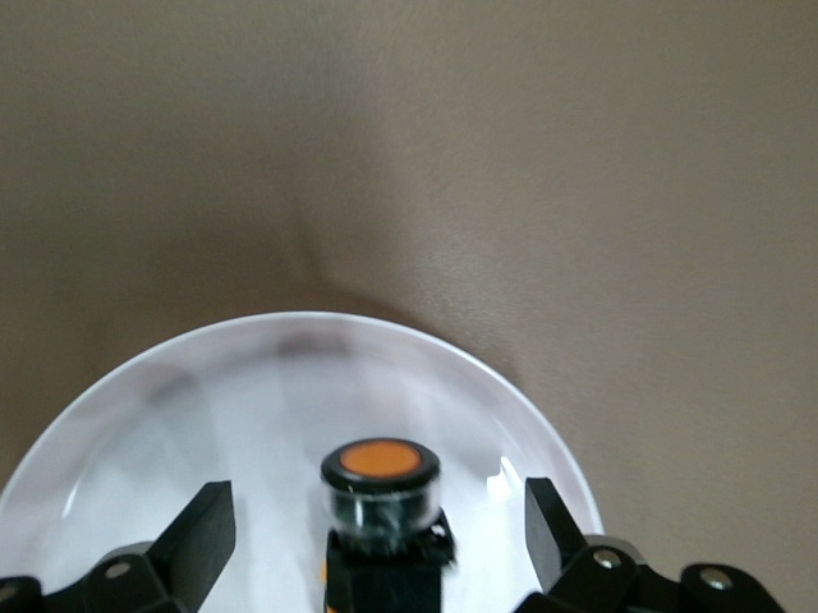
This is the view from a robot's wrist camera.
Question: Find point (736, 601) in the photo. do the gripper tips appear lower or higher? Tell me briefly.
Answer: The gripper tips are higher in the photo.

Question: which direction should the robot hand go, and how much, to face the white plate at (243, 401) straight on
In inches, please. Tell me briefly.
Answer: 1.5 in left and 1.4 in up.

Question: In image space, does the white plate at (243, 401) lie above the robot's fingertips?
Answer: Yes.

